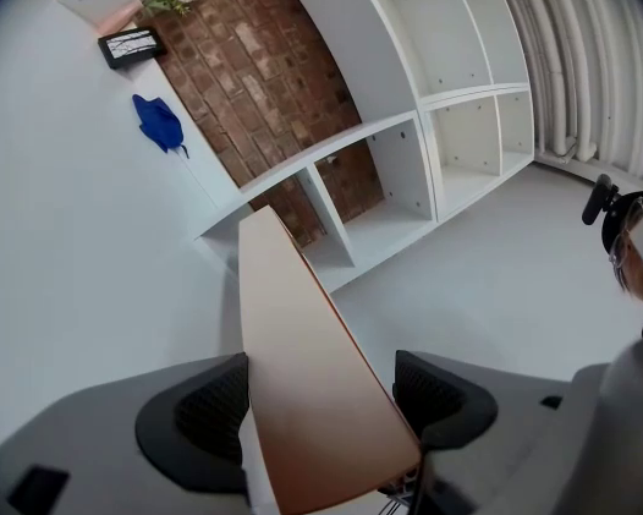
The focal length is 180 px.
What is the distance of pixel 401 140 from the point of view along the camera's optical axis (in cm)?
36.2

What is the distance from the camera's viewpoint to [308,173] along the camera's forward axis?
0.304 meters

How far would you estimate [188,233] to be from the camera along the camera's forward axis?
0.297m

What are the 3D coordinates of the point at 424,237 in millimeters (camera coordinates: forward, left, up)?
(842, -511, 101)

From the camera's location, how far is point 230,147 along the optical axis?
0.475 m

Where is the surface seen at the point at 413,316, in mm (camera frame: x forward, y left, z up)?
(596, -329, -208)

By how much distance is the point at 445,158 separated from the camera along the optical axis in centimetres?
59.0

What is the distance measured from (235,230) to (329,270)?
0.890ft

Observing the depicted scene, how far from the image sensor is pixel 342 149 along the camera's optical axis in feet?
1.873

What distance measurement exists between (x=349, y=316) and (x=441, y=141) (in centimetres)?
77.5

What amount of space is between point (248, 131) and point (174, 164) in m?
0.237

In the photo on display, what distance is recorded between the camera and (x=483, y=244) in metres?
0.654

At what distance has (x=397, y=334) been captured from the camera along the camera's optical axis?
1.885 ft

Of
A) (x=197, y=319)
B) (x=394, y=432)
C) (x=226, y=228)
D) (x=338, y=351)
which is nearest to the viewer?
(x=394, y=432)

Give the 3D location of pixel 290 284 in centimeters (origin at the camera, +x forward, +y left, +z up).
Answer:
(12.2, 2.1, -1.8)

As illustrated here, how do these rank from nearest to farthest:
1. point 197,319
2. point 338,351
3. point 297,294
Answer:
1. point 338,351
2. point 297,294
3. point 197,319

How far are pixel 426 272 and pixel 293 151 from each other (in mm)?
673

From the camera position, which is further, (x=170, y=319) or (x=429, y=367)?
(x=170, y=319)

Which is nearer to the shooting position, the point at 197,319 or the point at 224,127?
the point at 197,319

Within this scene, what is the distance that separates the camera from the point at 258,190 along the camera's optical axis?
0.292 meters

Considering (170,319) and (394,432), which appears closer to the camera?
(394,432)

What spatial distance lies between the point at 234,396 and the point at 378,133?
561 mm

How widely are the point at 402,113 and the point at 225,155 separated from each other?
48.2cm
